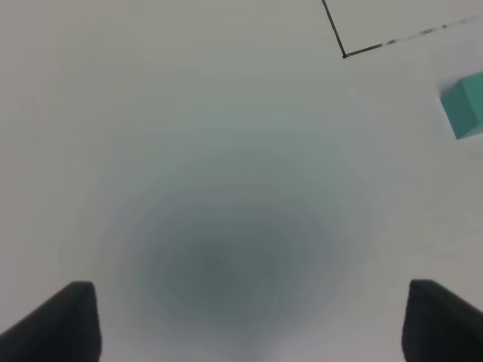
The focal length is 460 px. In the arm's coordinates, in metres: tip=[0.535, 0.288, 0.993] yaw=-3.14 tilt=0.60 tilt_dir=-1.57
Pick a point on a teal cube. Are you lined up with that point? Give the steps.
Teal cube: at (462, 101)
Going straight down, the gripper lands at: (248, 283)
Offset right in the image ≈ 0.172 m
Offset up in the image ≈ 0.144 m
Image right, in the arm's axes = (cos(yaw), sin(yaw)) = (cos(-3.14), sin(-3.14)) = (-1.000, -0.002)
Image up, in the arm's axes = (-sin(yaw), cos(yaw)) = (0.002, -1.000)
Move = offset right × image right + offset up × image up = 0.172 × (-1.000, -0.002) + 0.144 × (0.002, -1.000) = (-0.172, -0.144) m
New position = tip + move = (0.535, 0.288) + (-0.172, -0.144) = (0.363, 0.144) m
Length of the move = √((-0.172)² + (-0.144)²) = 0.224 m
Lined up (within 0.02 m)? 0.224 ≥ 0.02, so no
